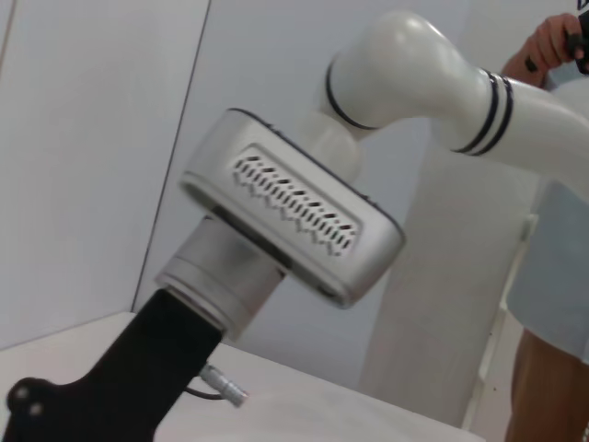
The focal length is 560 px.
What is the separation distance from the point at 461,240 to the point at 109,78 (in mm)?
1288

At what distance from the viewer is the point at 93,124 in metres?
0.681

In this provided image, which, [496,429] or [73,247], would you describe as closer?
[73,247]

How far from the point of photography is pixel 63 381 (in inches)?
24.06

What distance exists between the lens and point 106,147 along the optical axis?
2.365 ft

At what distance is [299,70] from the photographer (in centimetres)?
87.0

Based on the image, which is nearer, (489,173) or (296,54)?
(296,54)

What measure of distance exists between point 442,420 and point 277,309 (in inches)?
44.20

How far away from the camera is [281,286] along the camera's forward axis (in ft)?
2.910

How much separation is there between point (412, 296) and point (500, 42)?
79.6 centimetres

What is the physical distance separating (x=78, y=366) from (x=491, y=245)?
4.468 ft

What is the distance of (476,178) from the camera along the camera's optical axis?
169.8 cm

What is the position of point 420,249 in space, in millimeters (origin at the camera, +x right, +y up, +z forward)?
(404, -78, 1720)

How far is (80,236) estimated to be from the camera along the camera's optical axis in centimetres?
71.9

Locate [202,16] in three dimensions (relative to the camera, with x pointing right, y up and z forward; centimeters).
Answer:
(-13.3, 32.3, 87.8)

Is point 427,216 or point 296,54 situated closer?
point 296,54

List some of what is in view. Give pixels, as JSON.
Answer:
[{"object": "person", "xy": [556, 285]}]

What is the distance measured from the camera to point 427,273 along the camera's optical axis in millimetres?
1723
